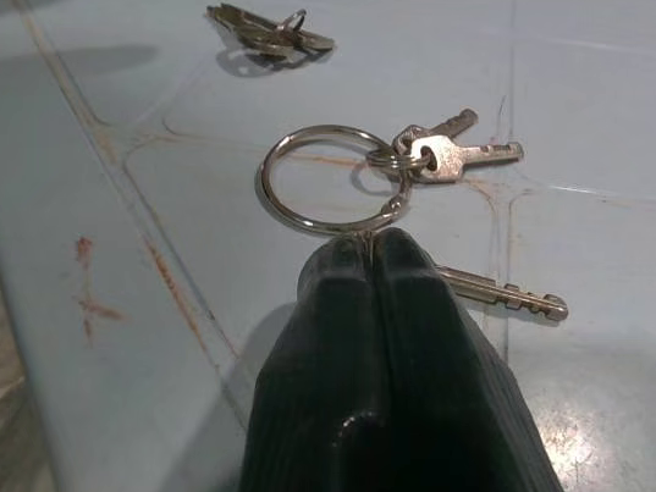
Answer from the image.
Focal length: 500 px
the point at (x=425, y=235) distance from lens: 129 mm
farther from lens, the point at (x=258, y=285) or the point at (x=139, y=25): the point at (x=139, y=25)
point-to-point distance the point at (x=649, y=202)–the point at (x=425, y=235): 72 mm
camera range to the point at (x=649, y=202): 145 mm
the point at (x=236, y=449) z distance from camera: 90 mm
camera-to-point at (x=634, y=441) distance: 98 mm
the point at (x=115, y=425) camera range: 91 mm
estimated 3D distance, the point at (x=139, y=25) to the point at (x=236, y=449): 168 mm
